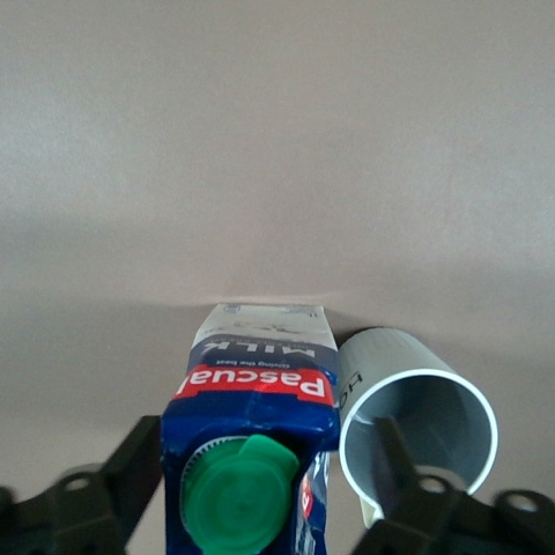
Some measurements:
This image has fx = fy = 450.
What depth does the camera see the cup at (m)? 0.226 metres
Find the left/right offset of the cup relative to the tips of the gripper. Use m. Right by 0.059 metres
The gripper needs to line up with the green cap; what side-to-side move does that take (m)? Left by 0.007 metres
